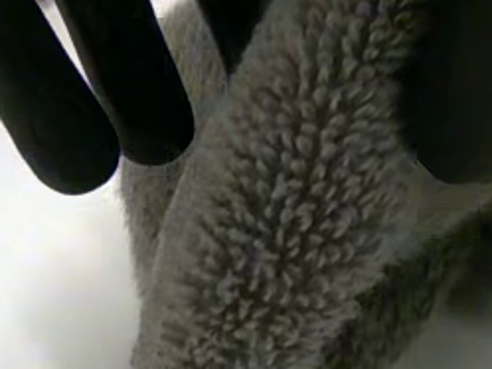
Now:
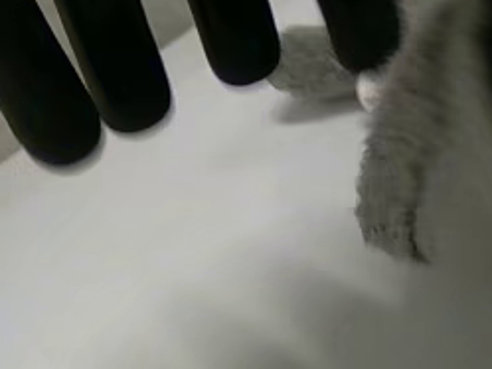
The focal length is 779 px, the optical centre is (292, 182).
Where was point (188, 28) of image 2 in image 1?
out of view
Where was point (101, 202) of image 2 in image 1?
out of view
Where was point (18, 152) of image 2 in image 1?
out of view
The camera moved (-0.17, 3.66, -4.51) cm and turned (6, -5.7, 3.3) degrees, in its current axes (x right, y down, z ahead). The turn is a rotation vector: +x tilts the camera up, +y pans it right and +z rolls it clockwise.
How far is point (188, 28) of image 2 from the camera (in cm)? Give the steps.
In image 1: out of view, so can't triangulate
Estimated depth ≈ 67.9 cm
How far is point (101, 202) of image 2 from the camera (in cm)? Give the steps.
In image 1: out of view, so can't triangulate
Estimated depth ≈ 47.6 cm
